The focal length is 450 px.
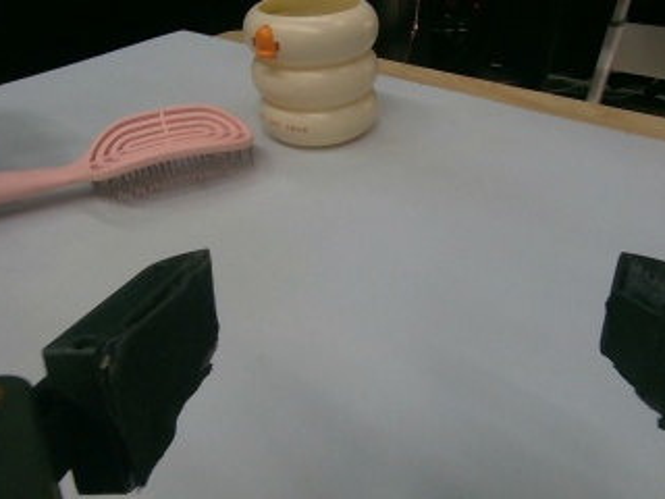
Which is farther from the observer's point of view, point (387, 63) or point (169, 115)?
point (387, 63)

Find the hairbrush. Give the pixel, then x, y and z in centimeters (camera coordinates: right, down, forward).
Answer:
(146, 146), at (-12.9, -7.2, 32.3)

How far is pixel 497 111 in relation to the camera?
40.5cm

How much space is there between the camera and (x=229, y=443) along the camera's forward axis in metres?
0.187

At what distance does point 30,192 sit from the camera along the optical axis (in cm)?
31.4

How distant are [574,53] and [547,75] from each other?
4.45 inches

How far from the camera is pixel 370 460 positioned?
0.577 ft

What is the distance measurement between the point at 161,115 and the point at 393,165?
179 mm

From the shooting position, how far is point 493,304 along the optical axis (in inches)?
9.06

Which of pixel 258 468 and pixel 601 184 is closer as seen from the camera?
pixel 258 468

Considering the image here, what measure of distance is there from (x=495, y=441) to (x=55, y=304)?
0.771ft

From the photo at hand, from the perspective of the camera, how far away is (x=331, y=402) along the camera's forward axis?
197mm

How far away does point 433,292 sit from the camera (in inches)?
9.46

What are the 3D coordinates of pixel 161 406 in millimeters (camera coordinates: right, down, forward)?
(-26, 24, 71)

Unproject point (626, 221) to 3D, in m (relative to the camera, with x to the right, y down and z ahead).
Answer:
(0.186, -0.018, 0.272)

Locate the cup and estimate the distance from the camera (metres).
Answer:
(312, 71), 0.328 metres

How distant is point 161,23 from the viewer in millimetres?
1296

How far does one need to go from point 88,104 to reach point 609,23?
1564 mm

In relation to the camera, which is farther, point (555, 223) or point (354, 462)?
point (555, 223)
